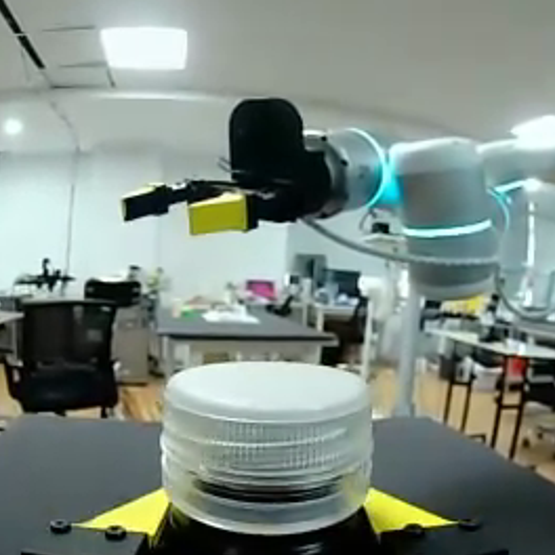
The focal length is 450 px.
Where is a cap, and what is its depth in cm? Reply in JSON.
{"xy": [265, 446], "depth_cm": 8.0}
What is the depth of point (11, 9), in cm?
160.6
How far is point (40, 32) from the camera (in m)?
1.885
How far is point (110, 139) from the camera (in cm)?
344.7
